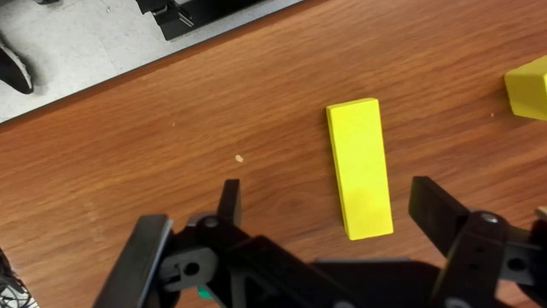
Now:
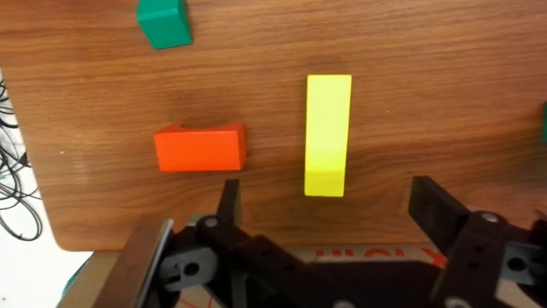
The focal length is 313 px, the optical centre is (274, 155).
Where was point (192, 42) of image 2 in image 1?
hidden
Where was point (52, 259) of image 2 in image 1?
out of view
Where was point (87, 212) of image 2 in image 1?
out of view
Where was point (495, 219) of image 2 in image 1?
on the gripper
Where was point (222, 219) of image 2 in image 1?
on the gripper
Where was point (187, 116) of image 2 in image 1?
out of view
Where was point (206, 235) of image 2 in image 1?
on the gripper
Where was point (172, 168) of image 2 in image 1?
out of view
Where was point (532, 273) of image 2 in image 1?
on the gripper
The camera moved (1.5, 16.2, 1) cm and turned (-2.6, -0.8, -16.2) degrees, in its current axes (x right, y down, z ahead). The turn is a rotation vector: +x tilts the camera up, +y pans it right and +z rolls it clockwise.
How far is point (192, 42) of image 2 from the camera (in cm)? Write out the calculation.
Match in image 1: hidden, so can't triangulate
Estimated depth ≈ 23.4 cm
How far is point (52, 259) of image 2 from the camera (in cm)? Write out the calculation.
Match in image 1: out of view, so can't triangulate
Estimated depth ≈ 47.4 cm
